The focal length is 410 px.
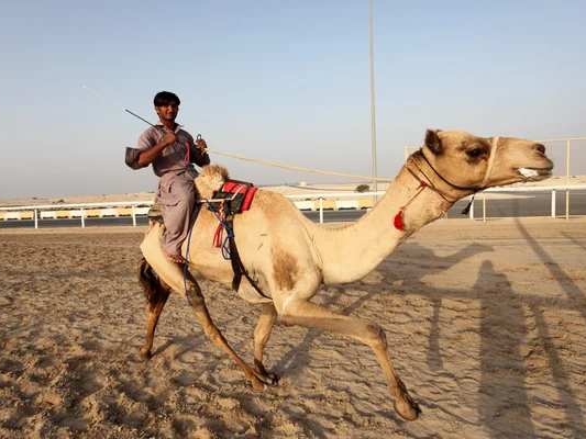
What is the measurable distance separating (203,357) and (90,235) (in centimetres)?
1508

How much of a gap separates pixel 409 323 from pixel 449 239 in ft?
24.9

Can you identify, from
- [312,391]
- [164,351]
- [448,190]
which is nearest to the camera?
[448,190]

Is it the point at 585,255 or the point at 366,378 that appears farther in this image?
the point at 585,255

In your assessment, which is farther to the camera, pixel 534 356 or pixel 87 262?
pixel 87 262

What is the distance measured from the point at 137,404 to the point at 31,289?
17.6 feet

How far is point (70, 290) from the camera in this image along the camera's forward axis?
24.8 ft

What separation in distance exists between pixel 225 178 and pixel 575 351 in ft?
13.3

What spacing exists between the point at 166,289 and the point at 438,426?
10.0ft

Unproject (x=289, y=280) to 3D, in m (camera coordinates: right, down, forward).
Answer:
(-0.03, 0.47, 3.17)

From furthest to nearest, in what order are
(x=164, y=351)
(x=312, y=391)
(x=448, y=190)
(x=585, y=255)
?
1. (x=585, y=255)
2. (x=164, y=351)
3. (x=312, y=391)
4. (x=448, y=190)

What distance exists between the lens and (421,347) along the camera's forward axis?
4.68 metres

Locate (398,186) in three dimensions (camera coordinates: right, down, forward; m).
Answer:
(0.79, -0.25, 3.06)

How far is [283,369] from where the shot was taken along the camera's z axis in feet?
14.1

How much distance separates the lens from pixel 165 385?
388 cm

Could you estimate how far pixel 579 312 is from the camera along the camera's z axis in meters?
5.54

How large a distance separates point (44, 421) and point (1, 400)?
2.08ft

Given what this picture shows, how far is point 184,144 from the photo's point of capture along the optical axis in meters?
4.11

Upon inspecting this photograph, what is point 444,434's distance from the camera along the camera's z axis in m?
3.03

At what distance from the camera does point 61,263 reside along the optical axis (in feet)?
33.8

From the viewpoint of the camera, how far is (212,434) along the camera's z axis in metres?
3.06

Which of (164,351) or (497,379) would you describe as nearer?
(497,379)

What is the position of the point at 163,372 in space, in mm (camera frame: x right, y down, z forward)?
(-1319, 1559, 4177)
